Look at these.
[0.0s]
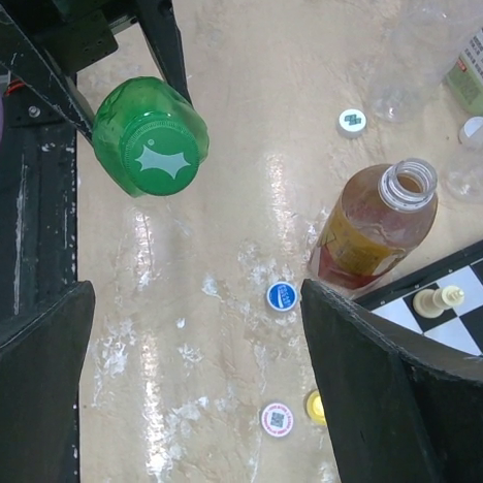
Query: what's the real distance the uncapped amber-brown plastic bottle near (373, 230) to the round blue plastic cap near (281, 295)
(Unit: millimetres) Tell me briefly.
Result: My estimate is 141 millimeters.
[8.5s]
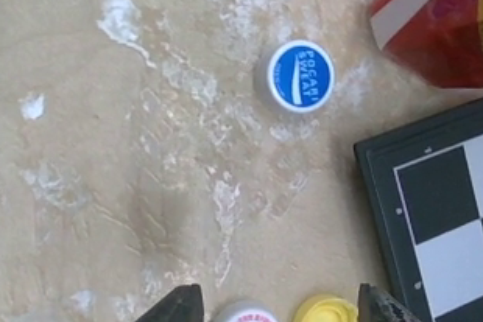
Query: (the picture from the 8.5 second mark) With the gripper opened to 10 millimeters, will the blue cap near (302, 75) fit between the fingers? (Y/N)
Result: N
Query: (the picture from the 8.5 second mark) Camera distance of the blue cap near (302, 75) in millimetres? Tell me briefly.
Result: 247 millimeters.
